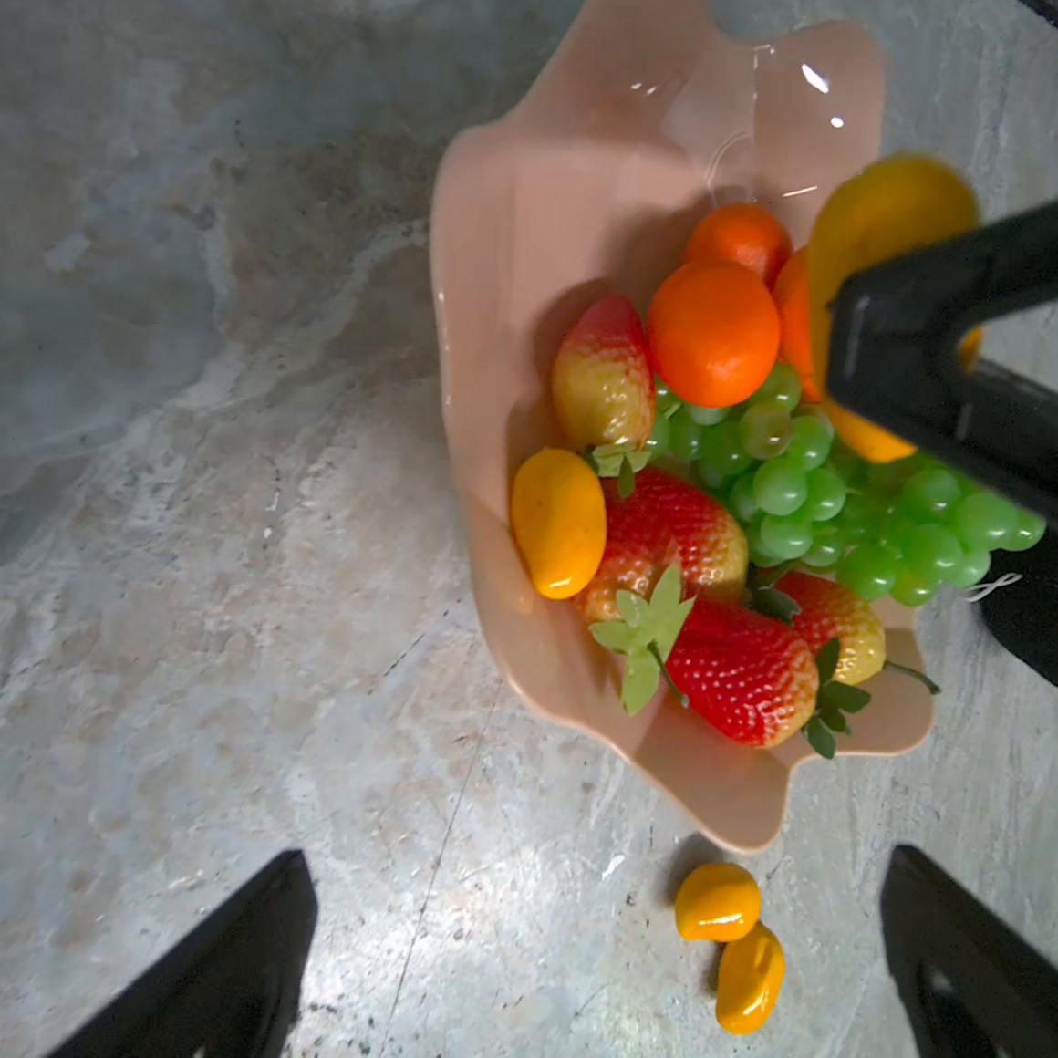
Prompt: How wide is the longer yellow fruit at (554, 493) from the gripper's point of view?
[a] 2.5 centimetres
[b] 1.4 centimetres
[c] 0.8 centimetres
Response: [a] 2.5 centimetres

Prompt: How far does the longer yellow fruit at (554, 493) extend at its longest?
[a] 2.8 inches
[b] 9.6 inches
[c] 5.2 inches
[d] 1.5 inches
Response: [d] 1.5 inches

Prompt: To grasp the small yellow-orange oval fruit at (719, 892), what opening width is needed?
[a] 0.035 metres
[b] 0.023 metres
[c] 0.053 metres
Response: [a] 0.035 metres

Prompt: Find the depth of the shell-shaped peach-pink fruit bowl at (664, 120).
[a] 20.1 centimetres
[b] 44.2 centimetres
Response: [a] 20.1 centimetres

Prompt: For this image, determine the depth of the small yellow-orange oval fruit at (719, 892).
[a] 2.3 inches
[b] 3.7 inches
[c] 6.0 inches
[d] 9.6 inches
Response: [d] 9.6 inches

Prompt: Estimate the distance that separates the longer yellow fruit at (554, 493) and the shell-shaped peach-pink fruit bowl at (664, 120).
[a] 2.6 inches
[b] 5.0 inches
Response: [b] 5.0 inches

